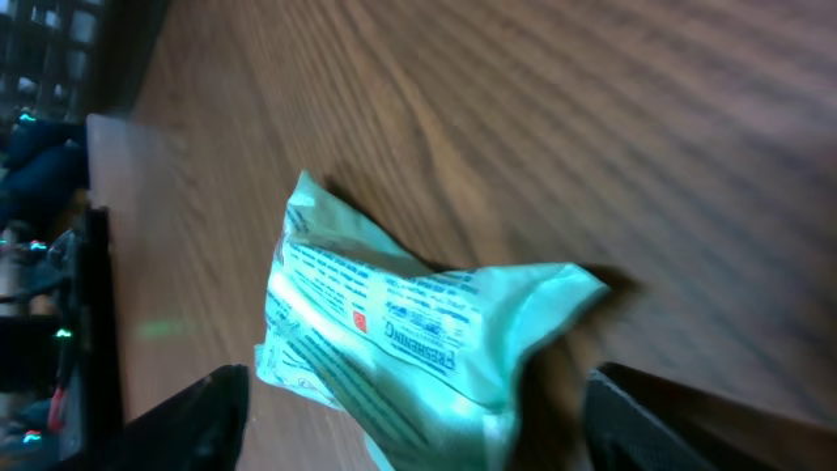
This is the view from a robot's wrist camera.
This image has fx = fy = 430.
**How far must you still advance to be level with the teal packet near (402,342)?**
approximately 0.7in

